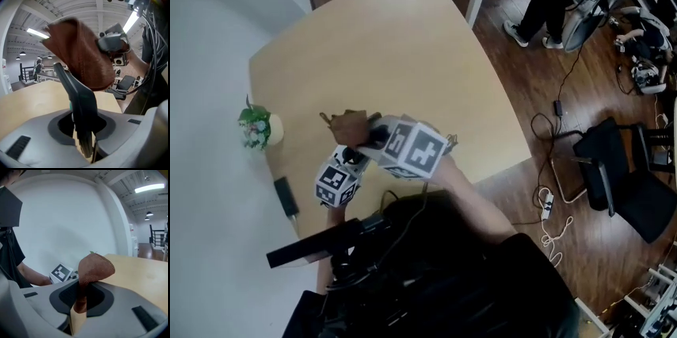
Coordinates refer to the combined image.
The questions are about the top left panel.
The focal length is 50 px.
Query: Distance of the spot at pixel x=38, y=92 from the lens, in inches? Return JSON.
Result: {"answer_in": 14.2}
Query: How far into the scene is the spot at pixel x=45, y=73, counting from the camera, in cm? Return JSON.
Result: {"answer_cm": 122.0}
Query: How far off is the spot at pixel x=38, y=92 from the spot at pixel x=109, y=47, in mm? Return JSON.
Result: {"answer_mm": 580}
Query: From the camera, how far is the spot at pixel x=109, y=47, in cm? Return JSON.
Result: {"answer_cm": 6.2}
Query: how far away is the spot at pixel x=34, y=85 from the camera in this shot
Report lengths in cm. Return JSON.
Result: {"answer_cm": 46.2}
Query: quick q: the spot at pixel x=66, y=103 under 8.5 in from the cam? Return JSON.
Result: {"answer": false}
